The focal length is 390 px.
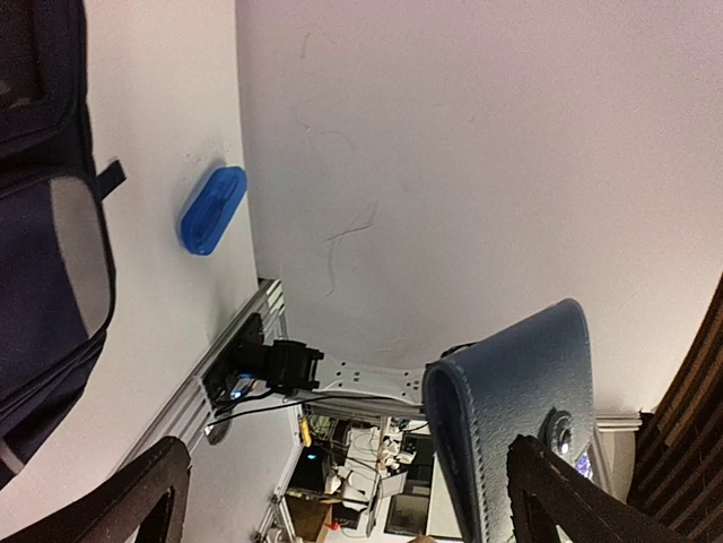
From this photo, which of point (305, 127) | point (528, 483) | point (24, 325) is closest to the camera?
point (528, 483)

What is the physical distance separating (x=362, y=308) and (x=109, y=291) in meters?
0.57

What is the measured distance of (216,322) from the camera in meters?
0.60

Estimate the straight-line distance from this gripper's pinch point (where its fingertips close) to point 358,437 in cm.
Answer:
341.6

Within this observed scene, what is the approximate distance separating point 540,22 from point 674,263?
1.691ft

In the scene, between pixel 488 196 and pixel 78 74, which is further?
pixel 488 196

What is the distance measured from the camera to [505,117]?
0.54 metres

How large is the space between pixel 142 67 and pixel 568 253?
2.352 feet

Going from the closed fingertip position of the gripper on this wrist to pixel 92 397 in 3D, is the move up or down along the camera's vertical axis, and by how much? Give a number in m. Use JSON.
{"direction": "down", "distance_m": 0.092}

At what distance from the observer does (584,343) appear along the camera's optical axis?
0.16 m

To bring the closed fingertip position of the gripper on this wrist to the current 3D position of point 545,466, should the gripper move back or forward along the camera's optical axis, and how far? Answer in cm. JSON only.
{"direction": "back", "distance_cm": 2.0}

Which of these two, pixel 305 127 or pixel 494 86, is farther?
pixel 305 127

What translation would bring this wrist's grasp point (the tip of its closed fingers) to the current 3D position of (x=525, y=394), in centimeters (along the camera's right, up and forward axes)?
(6.7, 0.2, 3.9)

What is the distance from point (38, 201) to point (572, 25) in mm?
679

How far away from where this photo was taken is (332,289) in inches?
30.08

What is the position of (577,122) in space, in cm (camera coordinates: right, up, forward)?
(36.2, 22.7, 51.6)

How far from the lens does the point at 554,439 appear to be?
133mm

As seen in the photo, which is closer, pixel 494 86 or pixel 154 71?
pixel 154 71

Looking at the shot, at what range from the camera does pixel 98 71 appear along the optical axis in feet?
0.99

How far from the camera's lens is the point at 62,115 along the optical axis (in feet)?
0.58

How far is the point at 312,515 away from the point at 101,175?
3.15 meters

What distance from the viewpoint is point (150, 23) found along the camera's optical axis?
1.159 ft

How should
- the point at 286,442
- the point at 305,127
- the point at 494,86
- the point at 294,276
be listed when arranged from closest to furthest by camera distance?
the point at 494,86 < the point at 305,127 < the point at 294,276 < the point at 286,442

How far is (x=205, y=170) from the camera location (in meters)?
0.53

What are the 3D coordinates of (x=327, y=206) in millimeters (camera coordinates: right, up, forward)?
(-44, 104, 685)

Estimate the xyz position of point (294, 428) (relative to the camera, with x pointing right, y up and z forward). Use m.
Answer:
(-0.157, -0.447, 0.982)

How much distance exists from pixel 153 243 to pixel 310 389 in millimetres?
325
